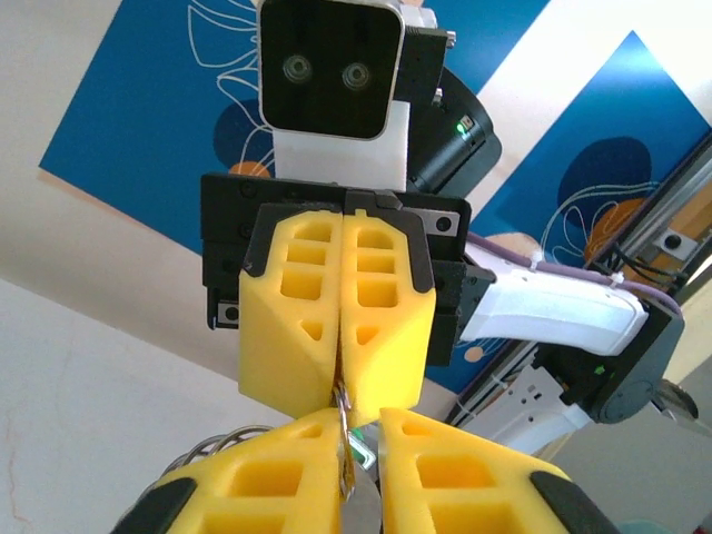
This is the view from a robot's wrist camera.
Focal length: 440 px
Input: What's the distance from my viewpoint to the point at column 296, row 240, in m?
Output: I'd say 0.122 metres.
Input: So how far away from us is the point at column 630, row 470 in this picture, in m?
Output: 1.697 metres.
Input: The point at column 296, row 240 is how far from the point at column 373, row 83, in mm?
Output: I'd say 59 millimetres.
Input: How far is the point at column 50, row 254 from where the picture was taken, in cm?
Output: Its depth is about 60.3 centimetres.
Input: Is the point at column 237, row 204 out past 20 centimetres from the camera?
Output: no
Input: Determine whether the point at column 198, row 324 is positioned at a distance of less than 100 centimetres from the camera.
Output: yes
